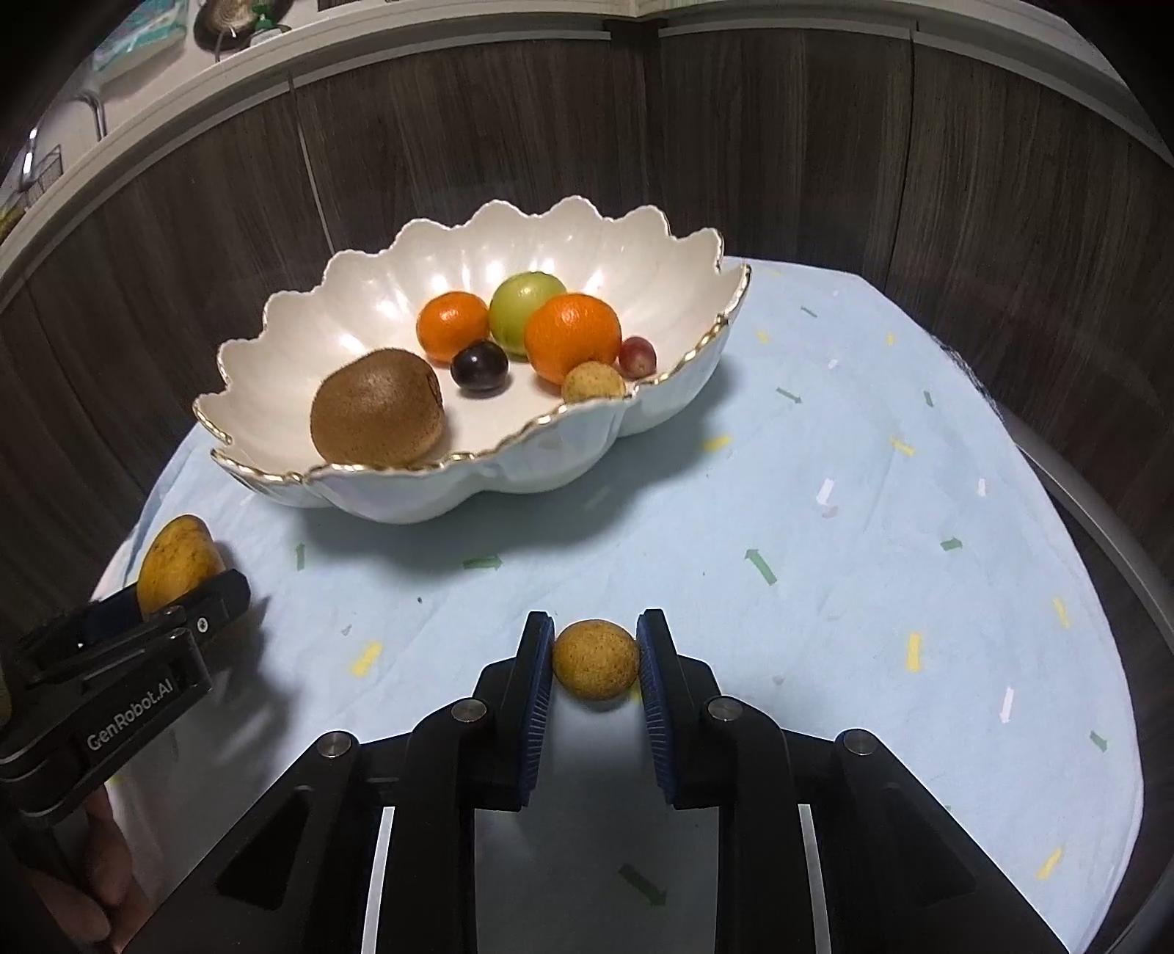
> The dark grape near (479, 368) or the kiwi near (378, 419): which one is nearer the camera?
The kiwi
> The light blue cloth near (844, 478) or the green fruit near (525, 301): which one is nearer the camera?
The light blue cloth
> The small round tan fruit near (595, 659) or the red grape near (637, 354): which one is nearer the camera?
The small round tan fruit
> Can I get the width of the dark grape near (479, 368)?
Approximately 0.03 m
